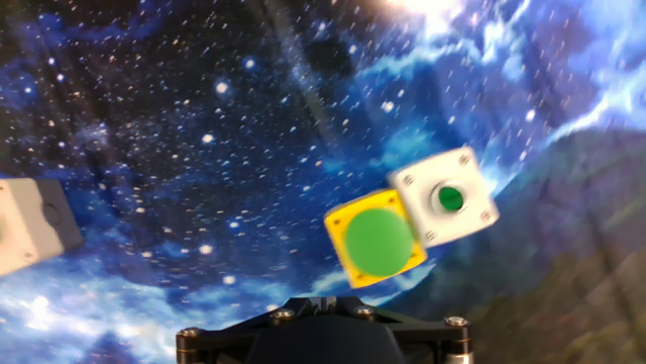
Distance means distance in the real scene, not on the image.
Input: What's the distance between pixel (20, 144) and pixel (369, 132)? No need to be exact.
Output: 0.35 metres
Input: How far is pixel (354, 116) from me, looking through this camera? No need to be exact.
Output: 0.47 metres
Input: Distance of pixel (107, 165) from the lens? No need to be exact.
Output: 0.46 metres
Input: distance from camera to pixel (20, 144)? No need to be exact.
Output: 0.46 metres
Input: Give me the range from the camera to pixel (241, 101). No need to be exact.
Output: 0.46 metres
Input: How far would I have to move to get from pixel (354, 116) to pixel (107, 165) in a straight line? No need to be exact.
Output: 0.25 metres
